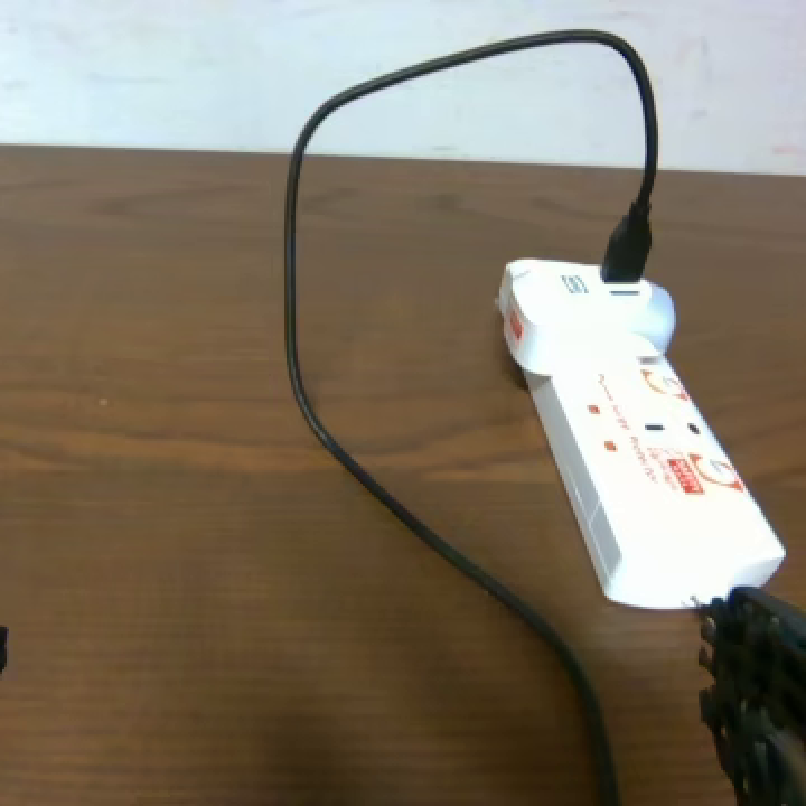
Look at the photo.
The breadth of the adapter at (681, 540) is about 58 mm.
